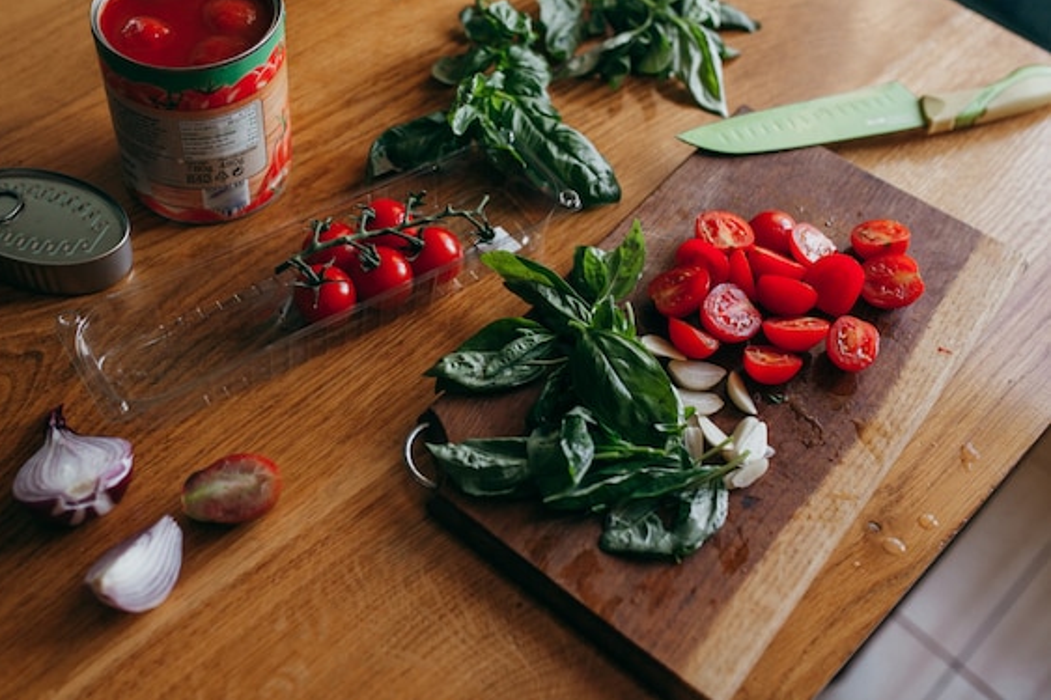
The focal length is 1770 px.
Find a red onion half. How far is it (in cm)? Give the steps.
Pixel: (75, 473)
Edges: (14, 488), (133, 460)
Apparent size = √((133 − 14)² + (488 − 460)²) = 122 px
Physical size ≈ 4.8 cm
Depth = focal length × physical size ÷ apparent size = 1770 × 4.8 ÷ 122 = 69.6 cm
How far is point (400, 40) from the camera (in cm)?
90.1
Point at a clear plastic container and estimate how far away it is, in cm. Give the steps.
Pixel: (256, 301)
Edges: (81, 376), (544, 196)
Apparent size = √((544 − 81)² + (376 − 196)²) = 497 px
Physical size ≈ 21.2 cm
Depth = focal length × physical size ÷ apparent size = 1770 × 21.2 ÷ 497 = 75.5 cm
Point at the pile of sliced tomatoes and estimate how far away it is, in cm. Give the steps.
Pixel: (783, 290)
Edges: (650, 297), (923, 282)
Apparent size = √((923 − 650)² + (297 − 282)²) = 273 px
Physical size ≈ 11.9 cm
Depth = focal length × physical size ÷ apparent size = 1770 × 11.9 ÷ 273 = 77.2 cm
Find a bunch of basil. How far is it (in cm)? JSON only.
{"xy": [566, 51], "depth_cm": 88.8}
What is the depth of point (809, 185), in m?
0.837
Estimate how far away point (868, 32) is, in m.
0.934
